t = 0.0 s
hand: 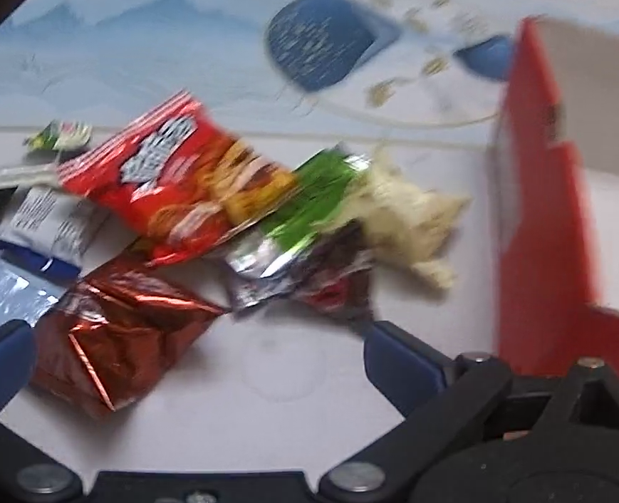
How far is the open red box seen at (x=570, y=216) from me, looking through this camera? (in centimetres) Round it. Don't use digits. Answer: Twenty centimetres
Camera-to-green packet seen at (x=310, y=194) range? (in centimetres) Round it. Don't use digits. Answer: Thirty-one centimetres
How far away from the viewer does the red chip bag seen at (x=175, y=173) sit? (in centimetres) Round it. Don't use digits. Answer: Twenty-eight centimetres
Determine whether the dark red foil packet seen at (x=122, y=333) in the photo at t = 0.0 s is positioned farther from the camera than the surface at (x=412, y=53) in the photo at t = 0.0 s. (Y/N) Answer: N
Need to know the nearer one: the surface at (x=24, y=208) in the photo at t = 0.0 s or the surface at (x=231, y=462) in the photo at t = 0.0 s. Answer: The surface at (x=231, y=462) in the photo at t = 0.0 s
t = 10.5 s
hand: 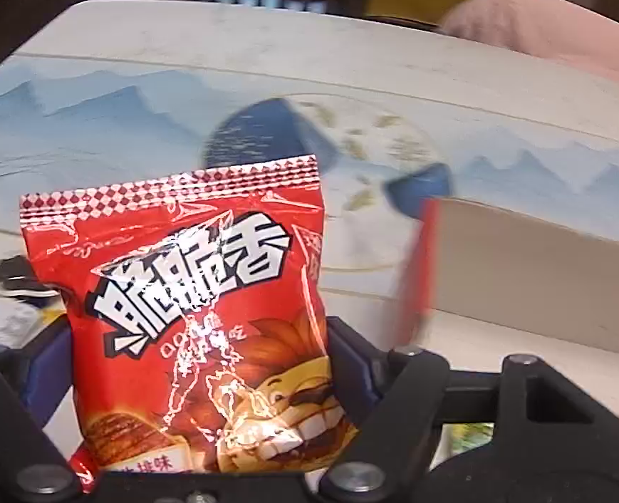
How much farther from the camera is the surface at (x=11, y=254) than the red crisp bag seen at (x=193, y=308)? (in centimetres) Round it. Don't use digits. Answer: Twenty-seven centimetres
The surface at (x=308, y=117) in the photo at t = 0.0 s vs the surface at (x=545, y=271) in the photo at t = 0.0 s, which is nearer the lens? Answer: The surface at (x=545, y=271) in the photo at t = 0.0 s
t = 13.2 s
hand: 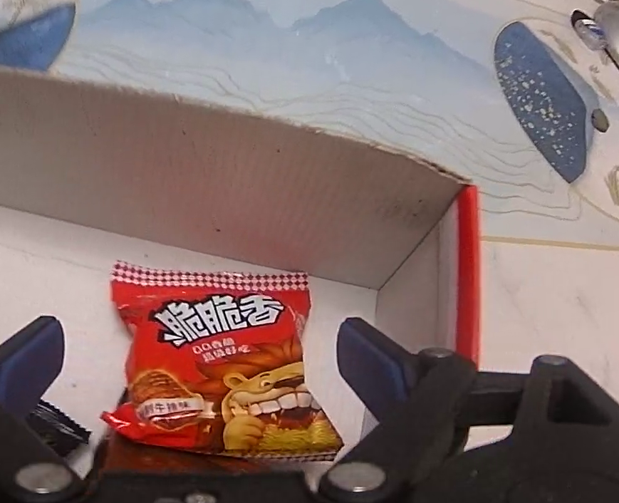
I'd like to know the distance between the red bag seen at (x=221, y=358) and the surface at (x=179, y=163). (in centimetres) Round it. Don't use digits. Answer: Eight centimetres
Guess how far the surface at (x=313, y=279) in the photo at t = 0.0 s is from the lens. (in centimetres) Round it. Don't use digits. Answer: Twenty-seven centimetres
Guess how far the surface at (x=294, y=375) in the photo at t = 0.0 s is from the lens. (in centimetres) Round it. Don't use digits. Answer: Twenty-six centimetres
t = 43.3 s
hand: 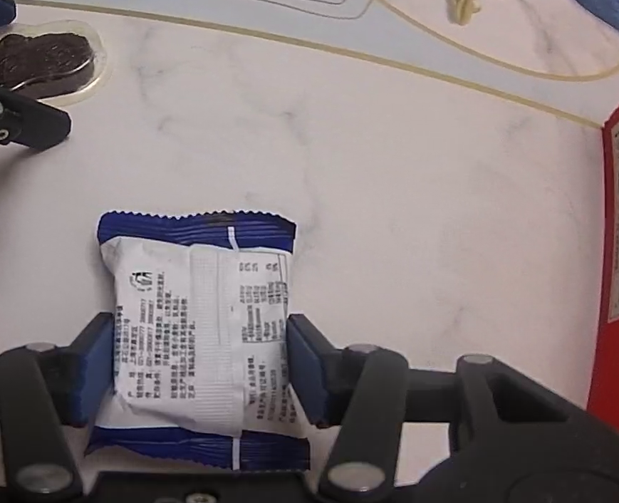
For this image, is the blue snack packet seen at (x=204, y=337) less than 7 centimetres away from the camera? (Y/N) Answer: N
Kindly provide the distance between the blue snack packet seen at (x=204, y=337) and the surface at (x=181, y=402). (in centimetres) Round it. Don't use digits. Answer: Two centimetres
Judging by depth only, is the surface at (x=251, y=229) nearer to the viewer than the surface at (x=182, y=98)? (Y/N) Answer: Y
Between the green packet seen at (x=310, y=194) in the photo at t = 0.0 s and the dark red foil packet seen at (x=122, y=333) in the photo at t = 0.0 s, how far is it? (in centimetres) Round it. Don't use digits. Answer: Fourteen centimetres
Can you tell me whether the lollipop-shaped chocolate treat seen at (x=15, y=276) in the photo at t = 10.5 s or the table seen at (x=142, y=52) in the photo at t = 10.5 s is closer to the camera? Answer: The lollipop-shaped chocolate treat
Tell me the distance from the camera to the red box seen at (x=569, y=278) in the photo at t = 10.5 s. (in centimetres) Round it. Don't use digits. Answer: Thirty-six centimetres
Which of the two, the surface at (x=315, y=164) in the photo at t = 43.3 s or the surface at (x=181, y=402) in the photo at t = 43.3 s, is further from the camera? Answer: The surface at (x=315, y=164) in the photo at t = 43.3 s
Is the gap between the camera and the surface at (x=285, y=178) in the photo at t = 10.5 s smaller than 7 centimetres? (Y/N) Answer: N
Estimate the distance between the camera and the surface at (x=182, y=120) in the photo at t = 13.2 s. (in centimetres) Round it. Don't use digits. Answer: Twenty centimetres
